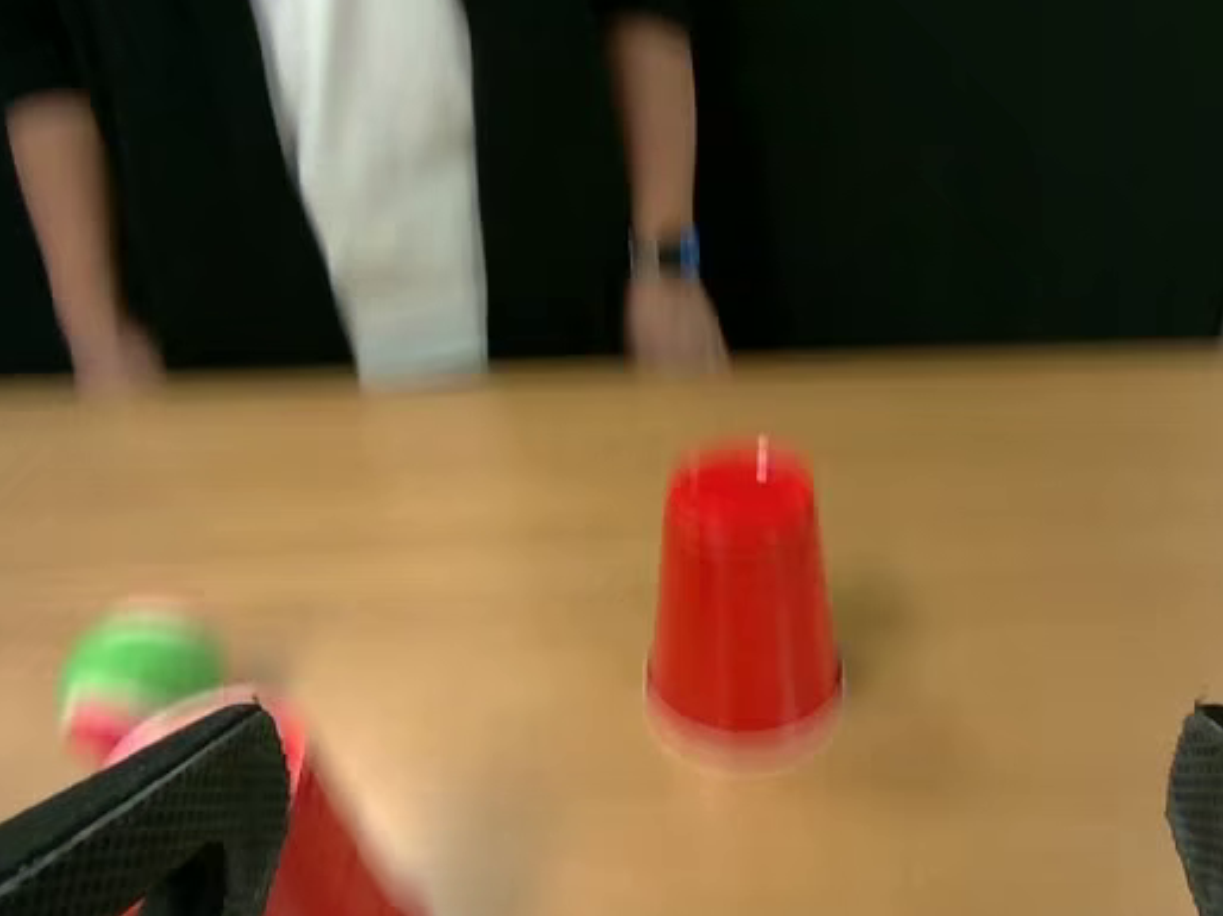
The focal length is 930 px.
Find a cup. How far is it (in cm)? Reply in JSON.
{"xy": [745, 674], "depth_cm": 39.9}
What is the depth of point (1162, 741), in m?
0.41
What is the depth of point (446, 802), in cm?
39.1
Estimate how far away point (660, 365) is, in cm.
75.5
